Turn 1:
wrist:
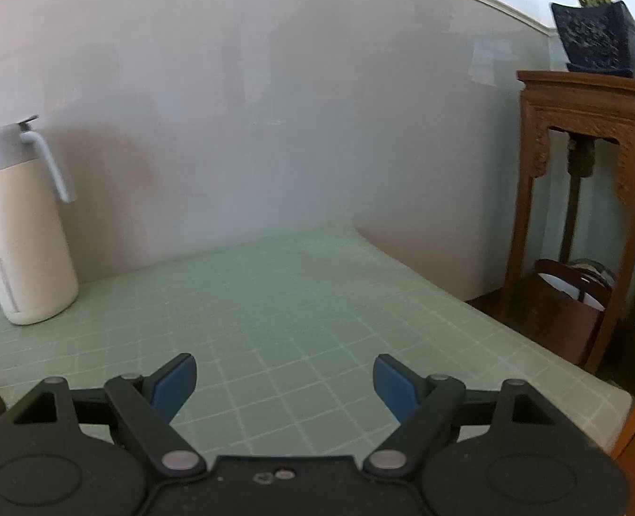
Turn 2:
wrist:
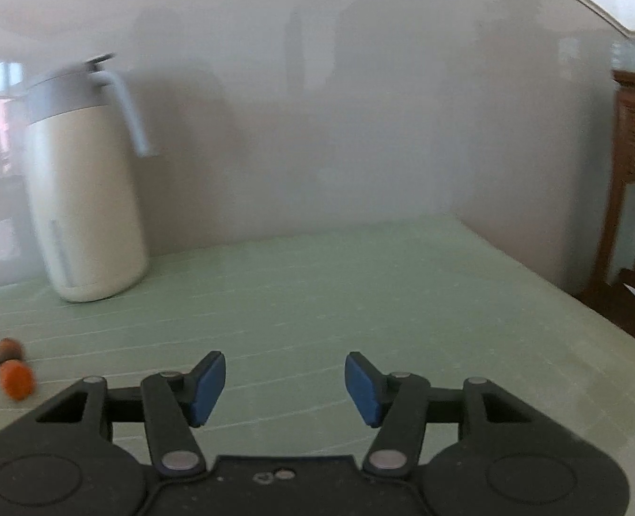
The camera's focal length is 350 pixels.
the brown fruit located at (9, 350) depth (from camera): 21 cm
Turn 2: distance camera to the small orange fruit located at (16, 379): 18 cm
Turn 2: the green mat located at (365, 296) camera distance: 33 cm
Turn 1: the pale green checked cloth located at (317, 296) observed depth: 40 cm
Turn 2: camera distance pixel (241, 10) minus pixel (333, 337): 10 cm
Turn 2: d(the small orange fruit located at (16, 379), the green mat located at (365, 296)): 31 cm
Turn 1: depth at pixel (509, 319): 72 cm
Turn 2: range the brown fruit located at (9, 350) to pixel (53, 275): 13 cm
